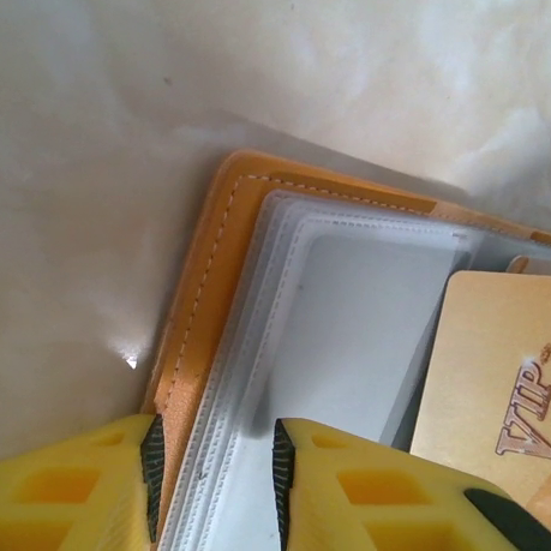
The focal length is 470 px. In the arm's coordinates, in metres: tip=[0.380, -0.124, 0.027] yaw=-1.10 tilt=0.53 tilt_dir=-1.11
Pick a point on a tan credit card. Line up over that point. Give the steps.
Tan credit card: at (513, 413)
Where the gripper would land: (219, 439)
Gap right in the image ≈ 0.072 m
Gap up in the image ≈ -0.012 m, after correcting for the viewing angle (in raw pixels, the point is above the landing spot)
Image right, in the arm's axes = (cos(yaw), sin(yaw)) = (cos(-1.10), sin(-1.10)) = (0.454, -0.891)
Image up, in the arm's axes = (-sin(yaw), cos(yaw)) = (0.891, 0.454)
Move = gap right × image right + gap up × image up = 0.072 × (0.454, -0.891) + (-0.012) × (0.891, 0.454) = (0.022, -0.070) m
Goal = tip + move = (0.380, -0.124) + (0.022, -0.070) = (0.402, -0.194) m
Distance to move = √(0.022² + (-0.070)²) = 0.073 m
Already lined up (within 0.02 m)? 0.073 ≥ 0.02, so no
